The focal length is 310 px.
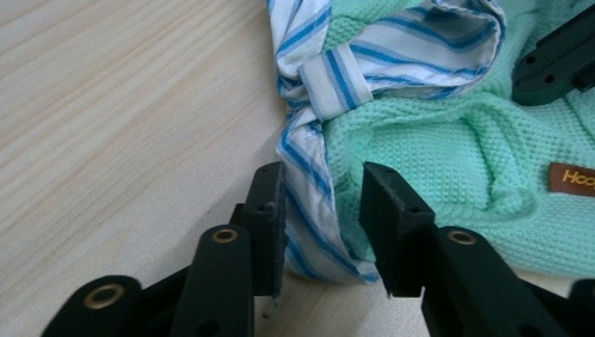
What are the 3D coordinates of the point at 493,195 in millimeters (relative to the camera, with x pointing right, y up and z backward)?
(73, -10, -113)

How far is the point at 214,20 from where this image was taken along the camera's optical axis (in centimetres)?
14.6

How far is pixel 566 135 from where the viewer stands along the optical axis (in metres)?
0.121

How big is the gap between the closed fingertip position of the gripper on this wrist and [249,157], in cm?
3.2

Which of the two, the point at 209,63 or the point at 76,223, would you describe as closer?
the point at 76,223

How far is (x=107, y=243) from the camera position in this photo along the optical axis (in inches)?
4.16

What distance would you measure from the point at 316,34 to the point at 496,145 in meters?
0.087

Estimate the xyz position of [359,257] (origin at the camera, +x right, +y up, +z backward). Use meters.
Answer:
(0.019, -0.028, -0.095)

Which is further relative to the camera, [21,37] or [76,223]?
[21,37]

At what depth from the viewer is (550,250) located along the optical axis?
0.094m

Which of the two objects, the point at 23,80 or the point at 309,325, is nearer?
the point at 309,325

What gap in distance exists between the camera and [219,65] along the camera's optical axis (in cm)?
13.7

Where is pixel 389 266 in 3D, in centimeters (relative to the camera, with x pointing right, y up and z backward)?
(2.3, -2.4, -7.6)

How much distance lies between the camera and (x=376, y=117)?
115mm

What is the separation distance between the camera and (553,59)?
12.7 centimetres

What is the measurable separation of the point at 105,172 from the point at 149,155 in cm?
1.7

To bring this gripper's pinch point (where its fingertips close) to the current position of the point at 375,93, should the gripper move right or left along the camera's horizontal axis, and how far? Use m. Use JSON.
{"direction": "right", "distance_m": 0.020}

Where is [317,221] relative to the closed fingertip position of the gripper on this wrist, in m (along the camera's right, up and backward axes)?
(-0.004, -0.008, 0.026)

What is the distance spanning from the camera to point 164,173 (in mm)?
116

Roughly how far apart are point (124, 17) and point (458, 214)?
16.5cm

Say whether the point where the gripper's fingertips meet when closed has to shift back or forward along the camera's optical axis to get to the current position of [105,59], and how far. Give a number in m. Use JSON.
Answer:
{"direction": "forward", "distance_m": 0.019}

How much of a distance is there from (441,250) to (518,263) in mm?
54

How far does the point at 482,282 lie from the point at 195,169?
9.9cm

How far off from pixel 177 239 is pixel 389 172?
0.076 m

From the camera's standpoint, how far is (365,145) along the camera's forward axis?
0.107 metres
